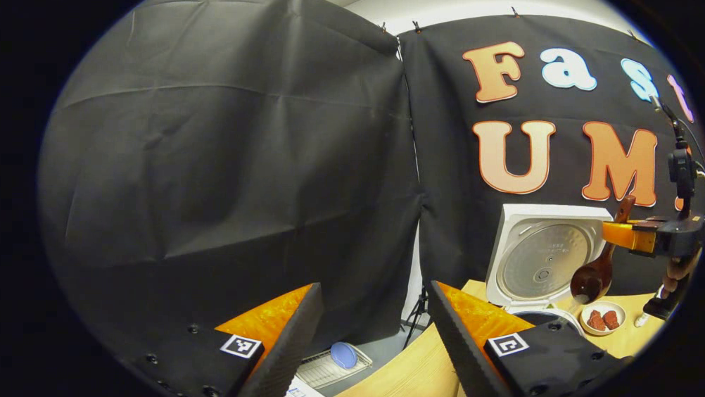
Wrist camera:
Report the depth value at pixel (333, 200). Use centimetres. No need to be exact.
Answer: Approximately 65 cm.
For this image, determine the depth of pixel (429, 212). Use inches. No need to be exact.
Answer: Maybe 40 in.
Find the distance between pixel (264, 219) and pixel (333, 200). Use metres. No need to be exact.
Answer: approx 0.22 m
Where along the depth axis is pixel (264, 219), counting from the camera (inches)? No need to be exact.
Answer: Roughly 19 in.
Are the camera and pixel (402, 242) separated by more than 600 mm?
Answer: Yes.
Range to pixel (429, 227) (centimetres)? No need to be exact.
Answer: 102 cm, roughly.
